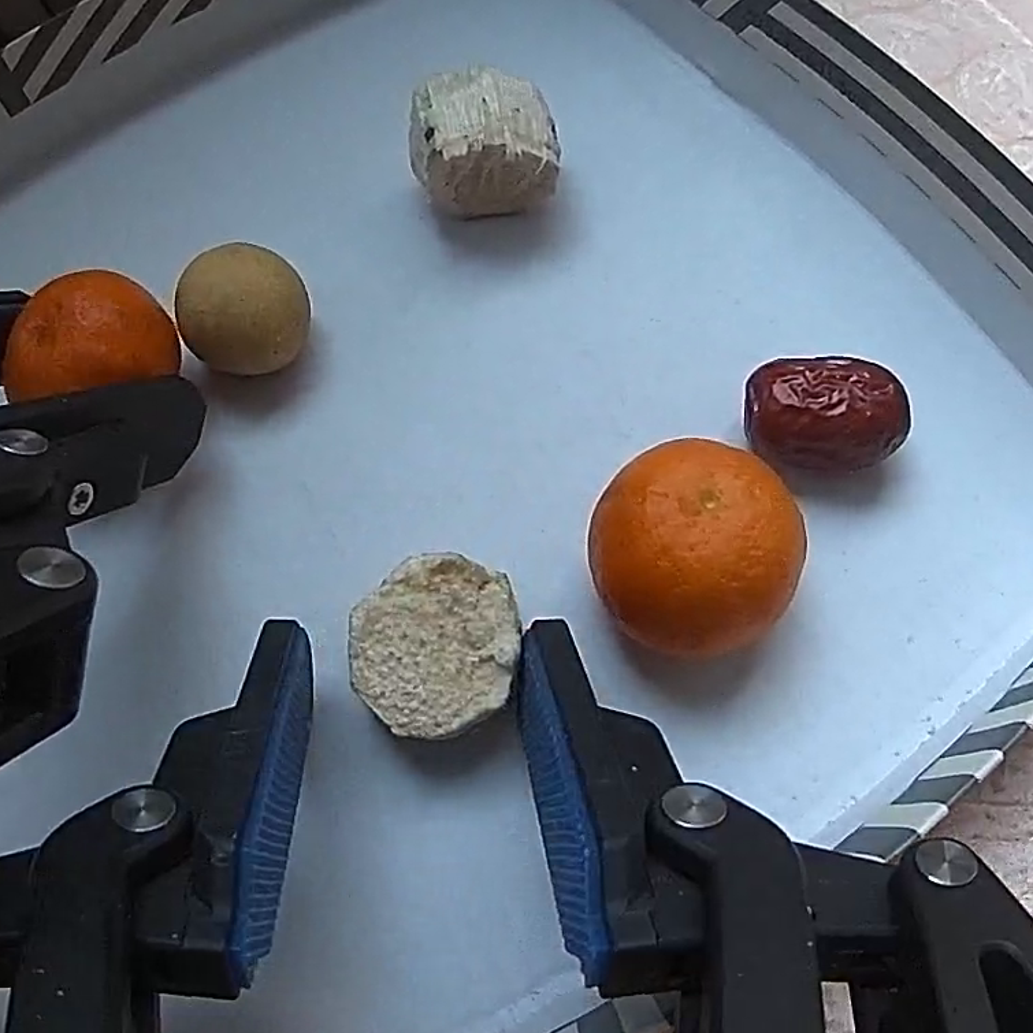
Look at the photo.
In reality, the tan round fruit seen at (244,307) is 2.4 cm wide.
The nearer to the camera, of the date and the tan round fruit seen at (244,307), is the date.
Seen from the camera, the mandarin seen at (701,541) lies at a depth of 10.6 cm.
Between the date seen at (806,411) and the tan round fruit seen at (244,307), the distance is 9.6 cm.
